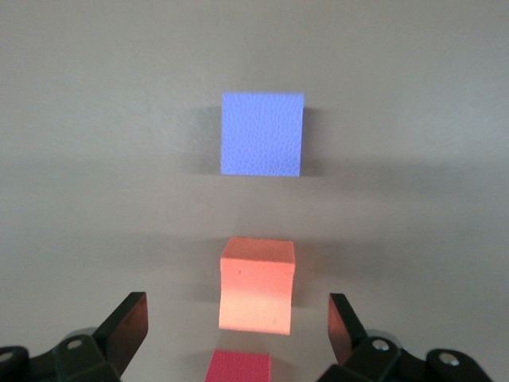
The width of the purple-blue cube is 2.4 in.
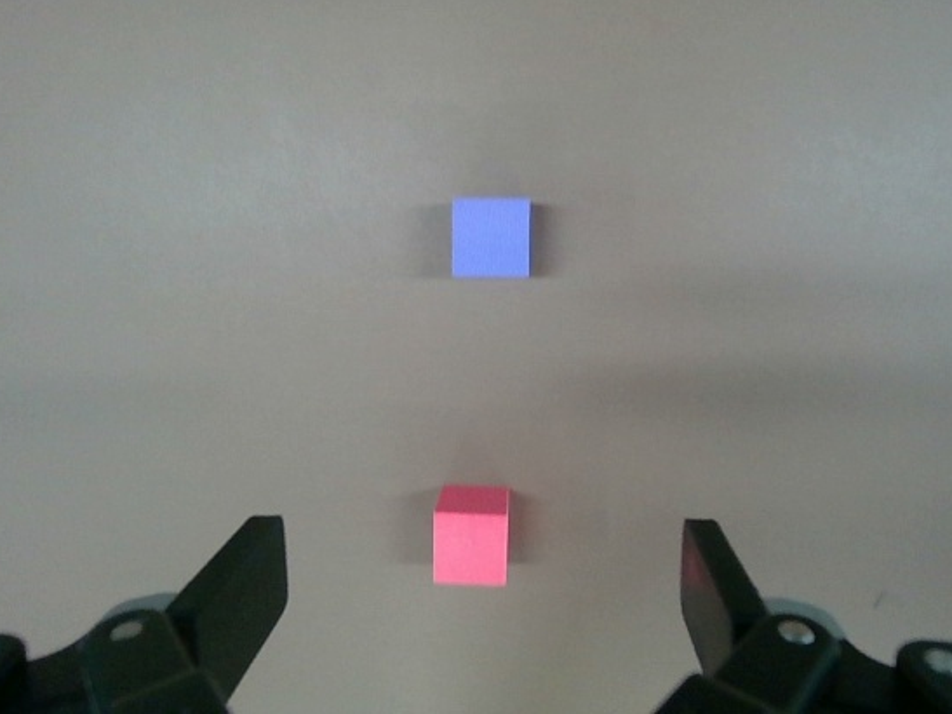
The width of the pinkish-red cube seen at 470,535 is 2.5 in.
